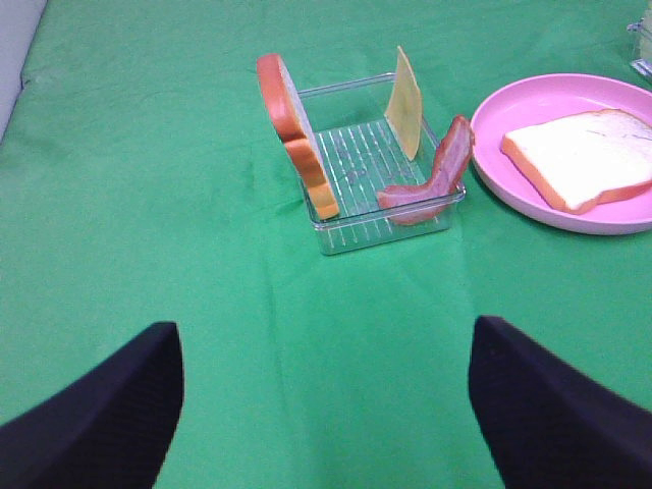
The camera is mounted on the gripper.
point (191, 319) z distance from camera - 41.4 cm.
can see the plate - Yes.
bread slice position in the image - (296, 133)
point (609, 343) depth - 37.1 cm.
